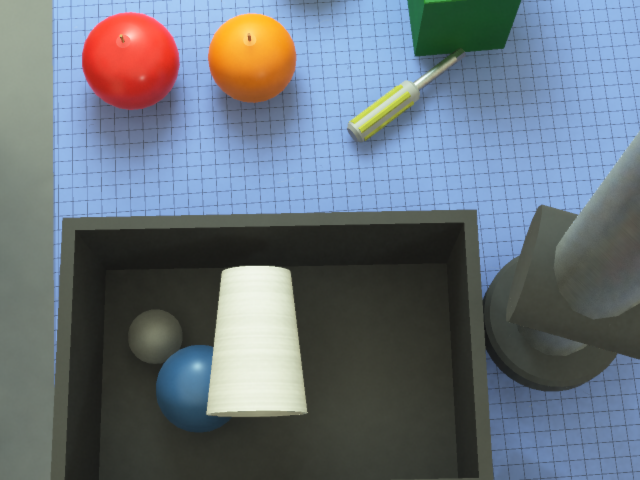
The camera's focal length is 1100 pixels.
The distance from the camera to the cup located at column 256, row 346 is 77.2 centimeters.
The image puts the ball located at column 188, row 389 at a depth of 81.3 centimeters.
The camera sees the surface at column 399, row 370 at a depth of 88.3 centimeters.
